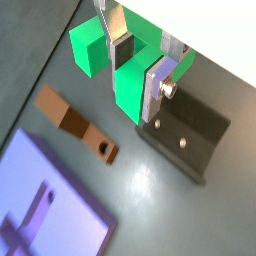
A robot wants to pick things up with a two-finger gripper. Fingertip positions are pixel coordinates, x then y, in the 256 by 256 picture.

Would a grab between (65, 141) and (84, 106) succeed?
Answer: Yes

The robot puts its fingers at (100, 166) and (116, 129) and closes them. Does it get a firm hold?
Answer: No

